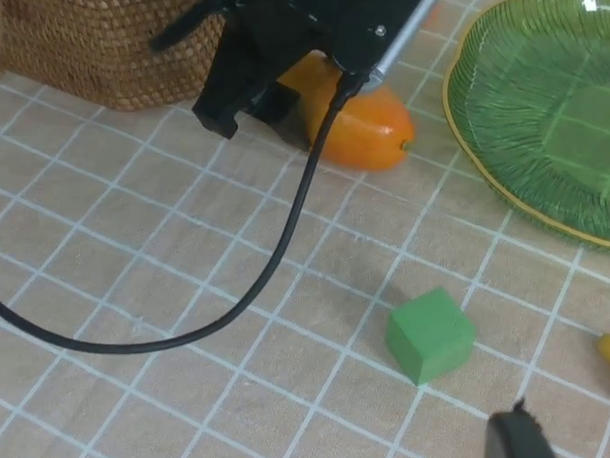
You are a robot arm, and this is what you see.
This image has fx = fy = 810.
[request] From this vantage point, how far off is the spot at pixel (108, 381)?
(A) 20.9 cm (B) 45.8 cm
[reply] (B) 45.8 cm
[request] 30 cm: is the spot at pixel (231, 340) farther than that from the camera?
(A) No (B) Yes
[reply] (B) Yes
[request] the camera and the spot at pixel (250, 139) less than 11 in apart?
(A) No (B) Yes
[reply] (A) No
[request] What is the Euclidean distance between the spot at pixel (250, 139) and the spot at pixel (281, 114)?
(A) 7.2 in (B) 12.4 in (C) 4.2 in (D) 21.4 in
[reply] (C) 4.2 in
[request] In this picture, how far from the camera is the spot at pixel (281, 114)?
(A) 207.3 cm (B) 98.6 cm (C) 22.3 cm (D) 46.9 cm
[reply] (D) 46.9 cm
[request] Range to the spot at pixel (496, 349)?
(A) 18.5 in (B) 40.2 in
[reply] (A) 18.5 in
